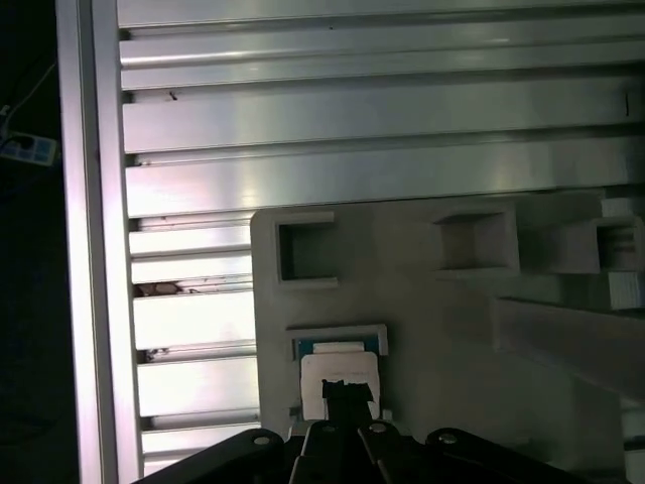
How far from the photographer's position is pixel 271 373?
23.4cm

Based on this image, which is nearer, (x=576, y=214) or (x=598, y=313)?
(x=598, y=313)

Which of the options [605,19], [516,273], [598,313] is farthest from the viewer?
[605,19]

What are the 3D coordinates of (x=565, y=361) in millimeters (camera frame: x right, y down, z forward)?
(108, 51, 175)

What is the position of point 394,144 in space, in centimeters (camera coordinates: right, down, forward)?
(4.5, -6.4, 24.9)

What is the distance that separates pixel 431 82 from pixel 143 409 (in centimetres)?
26.9

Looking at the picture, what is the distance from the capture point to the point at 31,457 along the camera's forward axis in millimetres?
1026

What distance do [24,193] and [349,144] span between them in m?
1.119

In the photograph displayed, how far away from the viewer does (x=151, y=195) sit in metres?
0.242

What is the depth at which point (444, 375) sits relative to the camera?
9.36 inches

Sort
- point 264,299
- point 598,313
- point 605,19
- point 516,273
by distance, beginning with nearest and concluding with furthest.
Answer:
point 598,313
point 516,273
point 264,299
point 605,19

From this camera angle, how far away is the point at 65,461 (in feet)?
3.360

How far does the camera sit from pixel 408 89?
0.250 m

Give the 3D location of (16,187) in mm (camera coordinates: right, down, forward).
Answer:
(-800, -157, 1031)

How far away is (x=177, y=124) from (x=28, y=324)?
1069mm

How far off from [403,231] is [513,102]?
4.38 inches

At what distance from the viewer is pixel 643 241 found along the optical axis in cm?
20.5

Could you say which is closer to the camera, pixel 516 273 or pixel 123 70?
pixel 516 273

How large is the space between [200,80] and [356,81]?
9.8cm

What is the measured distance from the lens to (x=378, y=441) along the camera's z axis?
0.110 meters

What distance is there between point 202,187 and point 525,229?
200mm

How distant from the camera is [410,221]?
24.0 centimetres
